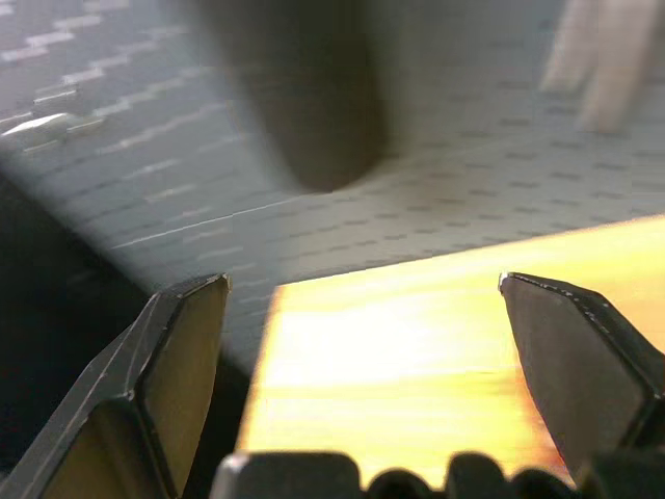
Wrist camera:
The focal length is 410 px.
If you measured straight from the spot at (612, 197) to the spot at (27, 22) with a ruler, what would you get?
approx. 14.7 inches
If you measured straight from the spot at (42, 167) to the spot at (570, 363) with a ruler, what would you get?
approx. 14.5 inches
If you measured straight from the spot at (163, 321) to the spot at (527, 278) with a ruler, what would you get?
approx. 3.1 inches
Assess if the spot at (42, 167) is at a larger distance from the camera than the spot at (163, 321).
yes
what is distance of the spot at (570, 363) to the camera
approx. 3.0 inches
Is the distance from the camera to the spot at (612, 197) smaller than the distance from the camera to the spot at (405, 262)?
yes
camera to the spot at (27, 22) distance pls
approx. 8.8 inches
